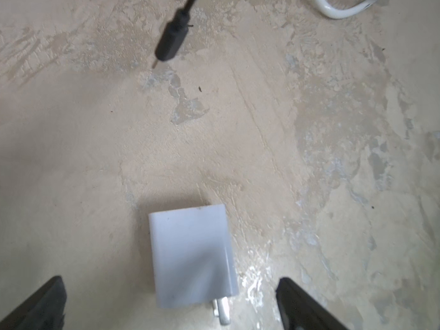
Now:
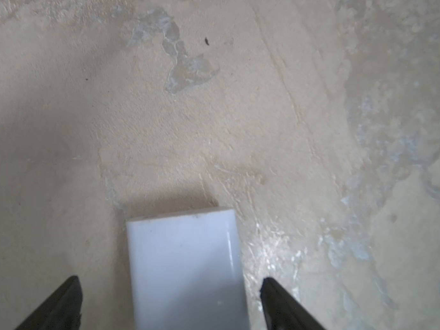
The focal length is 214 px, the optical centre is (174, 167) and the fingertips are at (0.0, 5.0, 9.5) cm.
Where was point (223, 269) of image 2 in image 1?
[220, 246]
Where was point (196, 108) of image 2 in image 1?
[193, 135]
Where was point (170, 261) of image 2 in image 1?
[182, 240]
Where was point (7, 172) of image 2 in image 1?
[45, 180]
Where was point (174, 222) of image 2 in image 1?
[184, 212]
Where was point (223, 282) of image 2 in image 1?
[220, 256]
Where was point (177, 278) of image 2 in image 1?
[187, 253]
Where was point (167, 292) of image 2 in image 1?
[180, 262]
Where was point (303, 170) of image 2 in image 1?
[270, 181]
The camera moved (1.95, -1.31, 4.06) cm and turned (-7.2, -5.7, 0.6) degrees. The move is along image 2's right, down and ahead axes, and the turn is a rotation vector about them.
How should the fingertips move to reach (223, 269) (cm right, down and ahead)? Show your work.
In image 1: (220, 246)
Lens distortion: small
Corrected for the turn = (220, 246) rotated by (7.2, 5.7, -0.6) degrees = (241, 218)
Parallax in y = 218 - 269 = -51 px
Pixels from centre = 218 - 167 = 51 px
Depth = (focal length * move down - pixels from centre * move ahead) / parallax = (214 * (-1.31) - 51 * 4.06) / (-51) = (-280.34 - 207.06) / (-51) = -487.4 / (-51) = 9.6 cm
Right of the camera ≈ 2.2 cm
Down from the camera ≈ 4.3 cm
Offset = (right, down, depth) - fingertips = (2.2, 4.3, 9.6) - (0.0, 5.0, 9.5) = (2.2, -0.7, 0.1) cm
Is that point where the fingertips would close? maybe
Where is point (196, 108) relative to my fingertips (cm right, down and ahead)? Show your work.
In image 1: (193, 135)
Lens distortion: small
Corrected for the turn = (193, 135) rotated by (7.2, 5.7, -0.6) degrees = (215, 106)
Parallax in x = 215 - 196 = 19 px
Pixels from centre = 215 - 174 = 41 px
Depth = (focal length * move right - pixels from centre * move ahead) / parallax = (214 * 1.95 - 41 * 4.06) / 19 = (417.3 - 166.46) / 19 = 250.84 / 19 = 13.2 cm
Right of the camera ≈ 1.4 cm
Down from the camera ≈ -3.4 cm
Offset = (right, down, depth) - fingertips = (1.4, -3.4, 13.2) - (0.0, 5.0, 9.5) = (1.4, -8.4, 3.7) cm
Is that point where the fingertips would close? no
